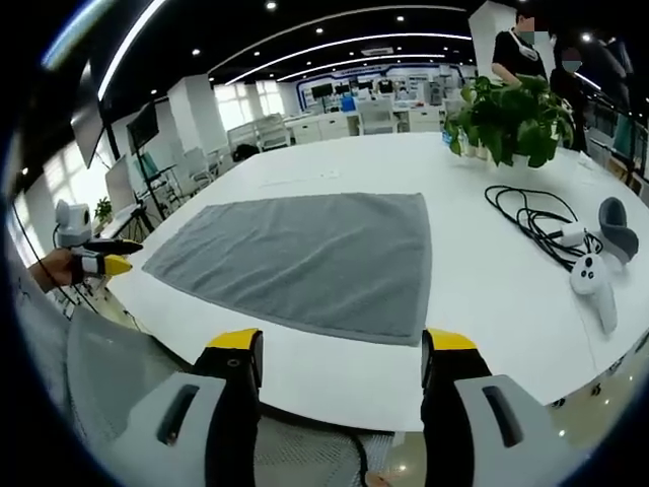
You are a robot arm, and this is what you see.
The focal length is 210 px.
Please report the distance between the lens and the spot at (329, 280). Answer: 30.0 cm
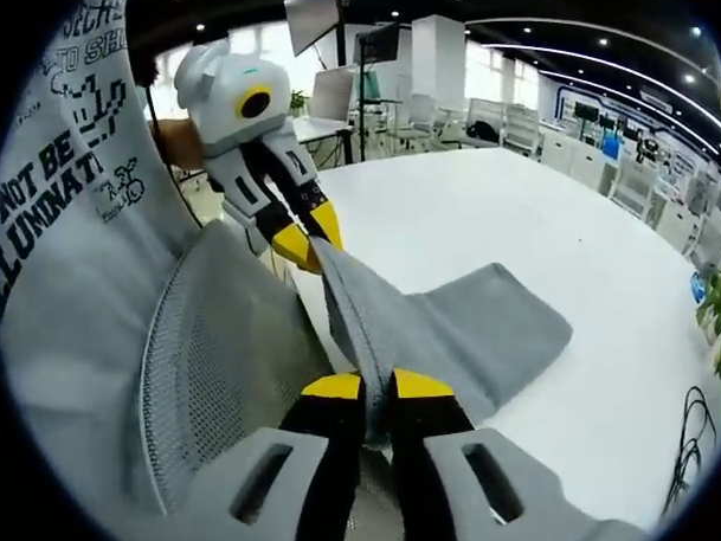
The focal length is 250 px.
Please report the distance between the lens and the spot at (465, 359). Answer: 24.7 cm
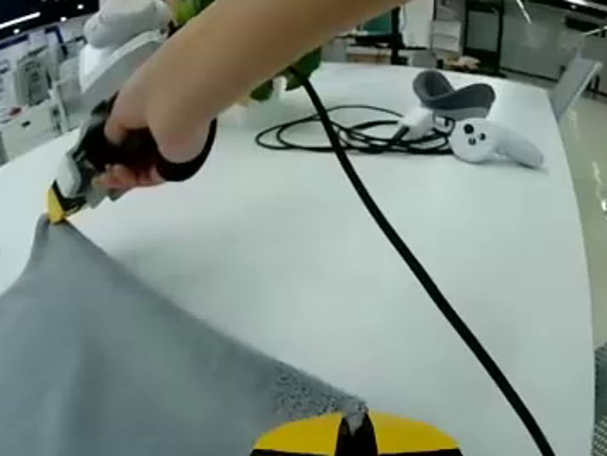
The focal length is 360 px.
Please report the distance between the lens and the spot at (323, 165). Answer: 45.3 cm
